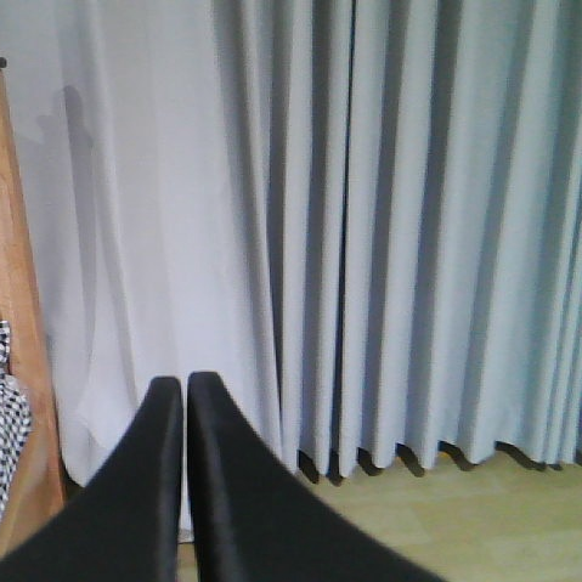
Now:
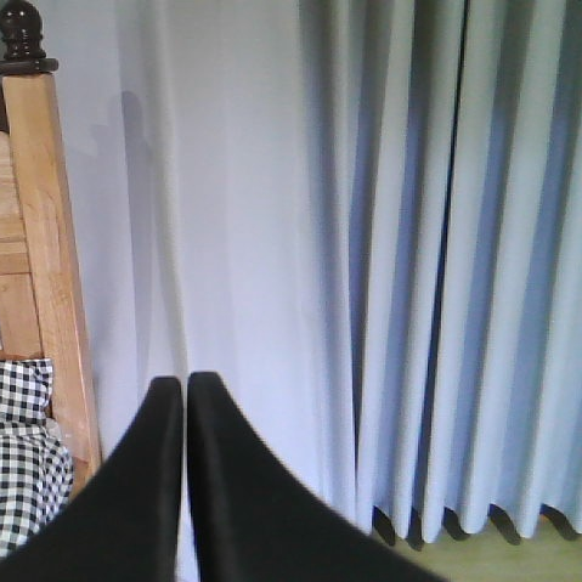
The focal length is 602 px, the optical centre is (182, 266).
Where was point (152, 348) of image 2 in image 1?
[97, 310]
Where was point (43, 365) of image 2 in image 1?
[0, 326]
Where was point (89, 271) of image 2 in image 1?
[39, 245]
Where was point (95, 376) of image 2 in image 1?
[48, 337]
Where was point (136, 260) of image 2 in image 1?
[81, 234]
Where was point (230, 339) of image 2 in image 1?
[165, 301]
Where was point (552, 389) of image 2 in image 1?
[442, 338]
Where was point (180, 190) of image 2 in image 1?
[117, 170]
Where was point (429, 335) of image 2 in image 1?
[337, 295]
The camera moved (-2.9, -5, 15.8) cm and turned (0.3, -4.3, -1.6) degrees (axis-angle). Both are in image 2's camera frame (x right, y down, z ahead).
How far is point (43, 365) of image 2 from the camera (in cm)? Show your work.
Same point in image 1: (0, 326)
Lens distortion: small
Without the rotation = (0, 326) rotated by (-0.3, 4.3, 1.6) degrees = (47, 324)
Parallax in y = 324 − 365 = -41 px
Pixels from centre = 324 − 266 = 58 px
Depth = (focal length × move down − pixels from centre × move ahead) ÷ parallax = (602 × (-5) − 58 × 15.8) ÷ (-41) = (-3010 − 916.4) ÷ (-41) = -3926.4 ÷ (-41) = 95.8 cm
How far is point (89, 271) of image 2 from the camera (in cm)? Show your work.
Same point in image 1: (39, 245)
Lens distortion: small
Without the rotation = (39, 245) rotated by (-0.3, 4.3, 1.6) degrees = (87, 245)
Parallax in y = 245 − 271 = -26 px
Pixels from centre = 245 − 266 = -21 px
Depth = (focal length × move down − pixels from centre × move ahead) ÷ parallax = (602 × (-5) − (-21) × 15.8) ÷ (-26) = (-3010 − (-331.8)) ÷ (-26) = -2678.2 ÷ (-26) = 103.0 cm
